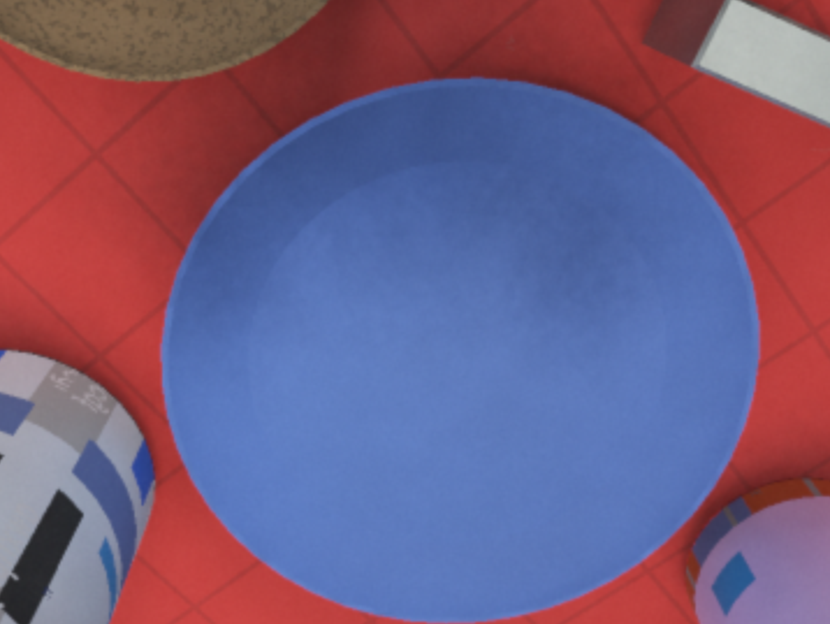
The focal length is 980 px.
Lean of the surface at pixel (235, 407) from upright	66°
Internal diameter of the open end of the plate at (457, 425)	5in
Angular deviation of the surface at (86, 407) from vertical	0°
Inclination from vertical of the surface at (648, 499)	64°
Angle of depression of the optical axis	69°
